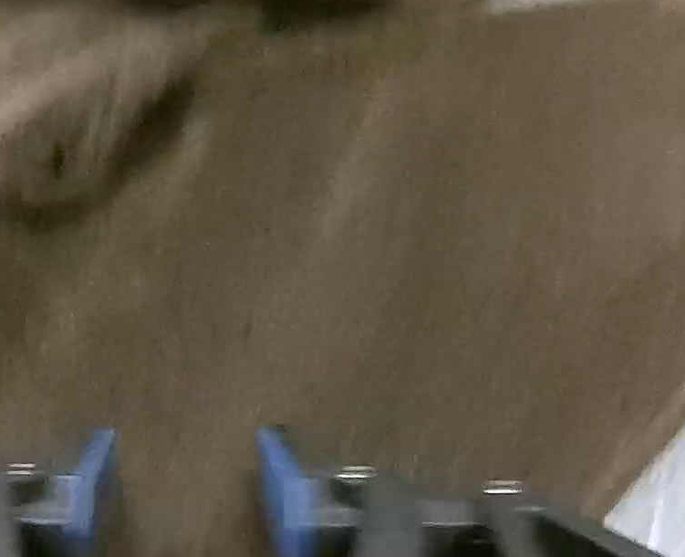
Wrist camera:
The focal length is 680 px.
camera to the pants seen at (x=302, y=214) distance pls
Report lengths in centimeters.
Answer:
25.4 cm.
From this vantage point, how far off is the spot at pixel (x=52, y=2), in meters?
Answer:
0.272 m.
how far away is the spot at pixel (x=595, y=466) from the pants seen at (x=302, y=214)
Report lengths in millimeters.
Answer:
152 mm.
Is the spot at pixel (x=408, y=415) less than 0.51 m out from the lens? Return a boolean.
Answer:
True
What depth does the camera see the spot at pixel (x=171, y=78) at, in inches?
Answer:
10.1 in.
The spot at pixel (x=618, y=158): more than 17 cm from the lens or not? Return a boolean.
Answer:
True
